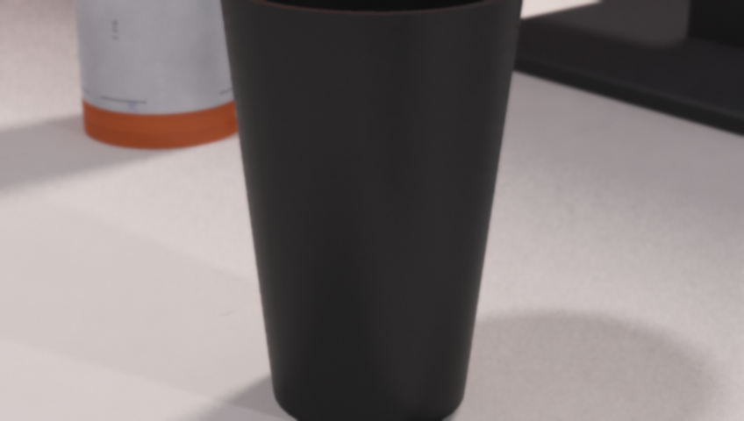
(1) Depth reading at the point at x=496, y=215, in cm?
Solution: ~49.0 centimetres
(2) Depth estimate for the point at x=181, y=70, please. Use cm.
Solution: ~54.5 centimetres
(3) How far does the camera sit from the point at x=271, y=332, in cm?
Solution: ~35.1 centimetres
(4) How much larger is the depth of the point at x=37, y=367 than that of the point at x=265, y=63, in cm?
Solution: ~6.8 centimetres
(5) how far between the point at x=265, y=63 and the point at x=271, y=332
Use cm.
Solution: ~7.5 centimetres
